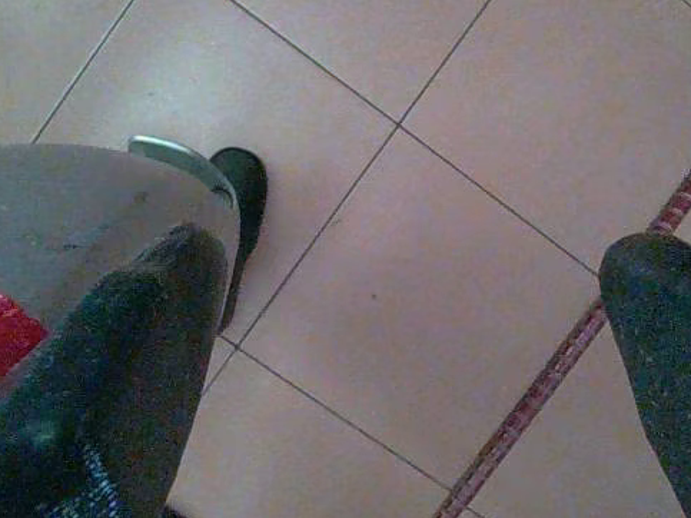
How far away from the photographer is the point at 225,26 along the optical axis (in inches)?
23.19

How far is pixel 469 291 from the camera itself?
0.646 m

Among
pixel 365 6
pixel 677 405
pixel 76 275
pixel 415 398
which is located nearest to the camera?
pixel 677 405

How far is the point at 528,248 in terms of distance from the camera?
639 mm

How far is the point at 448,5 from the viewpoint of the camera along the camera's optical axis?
1.914 ft

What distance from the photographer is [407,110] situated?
0.608m

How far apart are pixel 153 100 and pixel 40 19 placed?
13.3 cm

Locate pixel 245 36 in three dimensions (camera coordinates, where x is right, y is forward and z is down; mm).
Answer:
(-104, 591, -232)

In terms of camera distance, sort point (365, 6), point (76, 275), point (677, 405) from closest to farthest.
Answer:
point (677, 405) < point (76, 275) < point (365, 6)

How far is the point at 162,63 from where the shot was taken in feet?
1.948

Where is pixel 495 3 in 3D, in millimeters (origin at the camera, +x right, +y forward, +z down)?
(158, 587, -268)

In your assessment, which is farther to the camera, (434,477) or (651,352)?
(434,477)

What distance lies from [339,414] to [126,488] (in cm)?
62.1

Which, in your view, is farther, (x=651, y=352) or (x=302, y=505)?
(x=302, y=505)

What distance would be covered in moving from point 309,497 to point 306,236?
11.95 inches

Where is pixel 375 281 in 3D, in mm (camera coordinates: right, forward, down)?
(33, 645, 24)

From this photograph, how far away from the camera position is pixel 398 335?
65.4 centimetres

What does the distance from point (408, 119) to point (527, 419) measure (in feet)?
1.203

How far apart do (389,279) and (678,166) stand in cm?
34.4

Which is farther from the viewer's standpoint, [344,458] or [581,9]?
[344,458]

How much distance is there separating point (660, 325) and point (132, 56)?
61.3cm

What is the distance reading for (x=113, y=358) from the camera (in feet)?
0.213

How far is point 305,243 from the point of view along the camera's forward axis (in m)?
0.633
